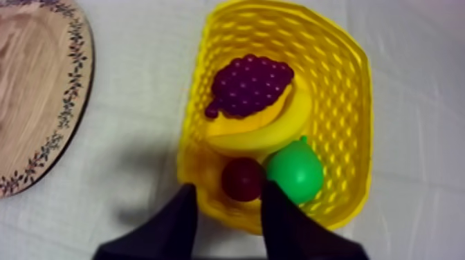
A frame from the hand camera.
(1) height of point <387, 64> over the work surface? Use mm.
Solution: Approx. 0 mm.
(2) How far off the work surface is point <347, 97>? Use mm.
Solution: Approx. 63 mm.
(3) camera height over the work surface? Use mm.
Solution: Approx. 304 mm.
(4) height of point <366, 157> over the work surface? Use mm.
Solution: Approx. 95 mm.
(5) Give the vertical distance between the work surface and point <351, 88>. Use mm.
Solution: Approx. 70 mm.
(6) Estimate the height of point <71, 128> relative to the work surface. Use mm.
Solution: Approx. 15 mm.
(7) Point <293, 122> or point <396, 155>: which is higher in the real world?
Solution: Point <293, 122>.
